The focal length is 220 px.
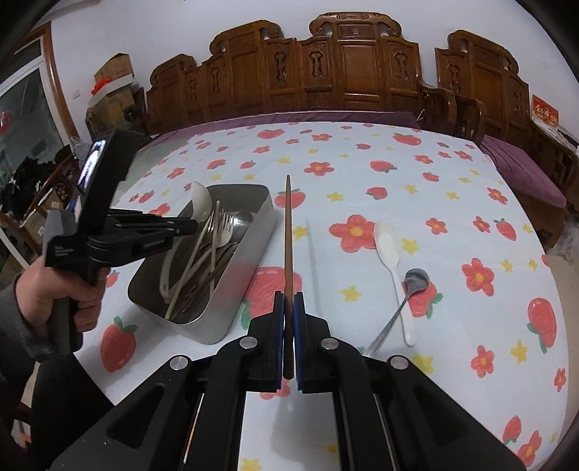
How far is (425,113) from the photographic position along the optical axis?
759 mm

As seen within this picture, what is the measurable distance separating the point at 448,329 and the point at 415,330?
4.0 cm

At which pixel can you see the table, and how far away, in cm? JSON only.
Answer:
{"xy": [452, 203], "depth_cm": 29.5}

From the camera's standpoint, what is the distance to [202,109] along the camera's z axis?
1.33 meters

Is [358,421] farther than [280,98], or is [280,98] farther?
[280,98]

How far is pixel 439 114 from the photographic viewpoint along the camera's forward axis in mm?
584

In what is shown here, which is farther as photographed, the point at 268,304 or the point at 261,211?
the point at 261,211

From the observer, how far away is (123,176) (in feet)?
0.42

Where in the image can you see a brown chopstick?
(287, 232)

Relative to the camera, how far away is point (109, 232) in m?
0.13

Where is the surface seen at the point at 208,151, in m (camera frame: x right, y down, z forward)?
(-0.235, -0.274, 0.589)

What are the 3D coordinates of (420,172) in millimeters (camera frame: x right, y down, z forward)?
(259, -142, 365)

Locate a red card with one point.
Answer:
(545,114)

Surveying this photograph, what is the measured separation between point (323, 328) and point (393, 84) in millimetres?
1328

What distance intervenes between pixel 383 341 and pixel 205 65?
70.29 inches

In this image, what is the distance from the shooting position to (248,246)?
0.790 ft

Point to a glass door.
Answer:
[25,120]

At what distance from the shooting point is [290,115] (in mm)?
1087

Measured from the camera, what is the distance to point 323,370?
0.07 metres

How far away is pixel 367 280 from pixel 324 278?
48mm

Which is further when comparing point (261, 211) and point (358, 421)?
point (261, 211)
